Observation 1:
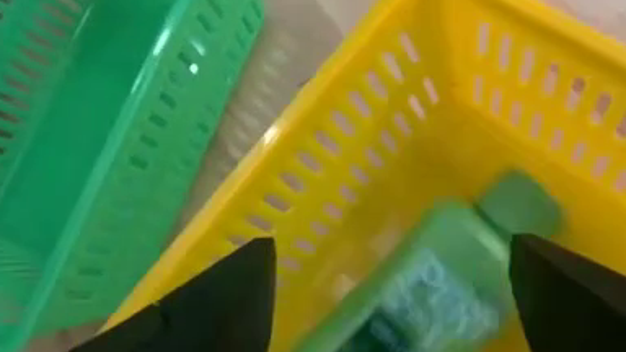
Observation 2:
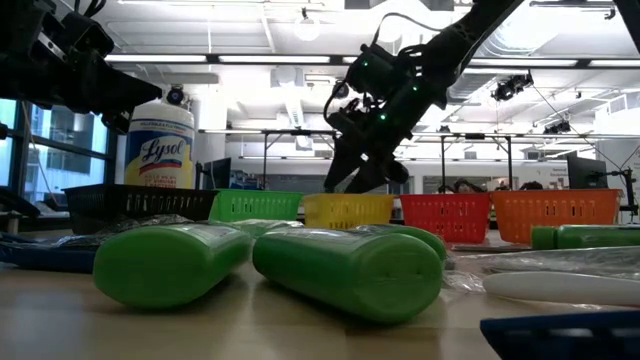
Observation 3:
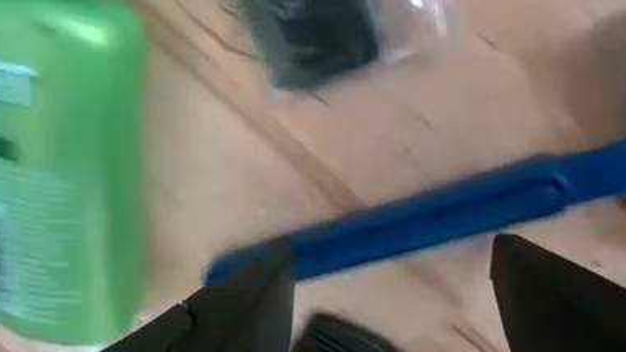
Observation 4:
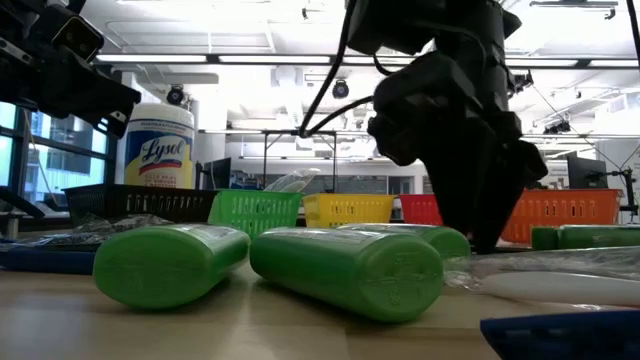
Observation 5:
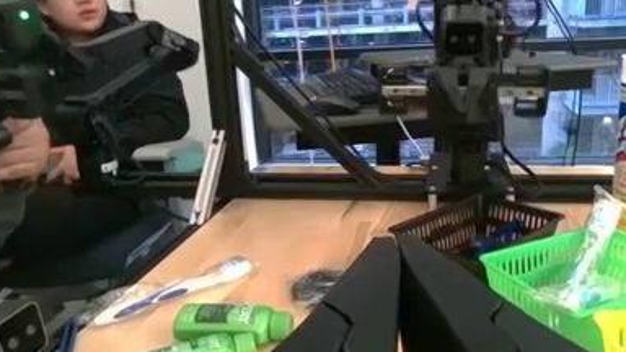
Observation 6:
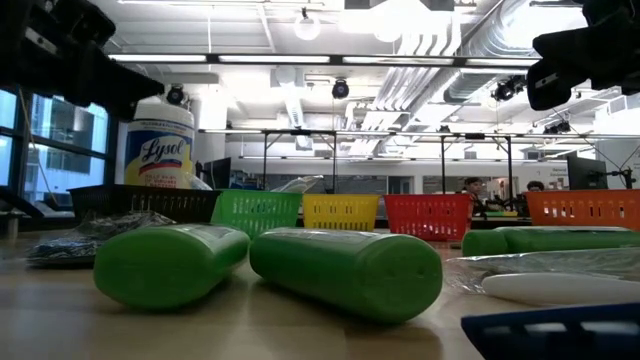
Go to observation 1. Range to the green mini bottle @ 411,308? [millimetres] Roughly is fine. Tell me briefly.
From the lens, the green mini bottle @ 411,308 is about 125 mm away.
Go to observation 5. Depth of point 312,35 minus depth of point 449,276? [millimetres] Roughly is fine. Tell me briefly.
The additional distance from the camera to point 312,35, beyond point 449,276, is 3470 mm.
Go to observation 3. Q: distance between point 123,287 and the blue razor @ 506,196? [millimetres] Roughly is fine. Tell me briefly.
distance from point 123,287 to the blue razor @ 506,196 is roughly 84 mm
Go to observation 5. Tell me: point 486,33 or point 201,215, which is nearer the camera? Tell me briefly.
The nearer to the camera, of point 486,33 and point 201,215, is point 486,33.
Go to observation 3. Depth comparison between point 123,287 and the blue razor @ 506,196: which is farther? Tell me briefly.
Of point 123,287 and the blue razor @ 506,196, the camera is farther from point 123,287.
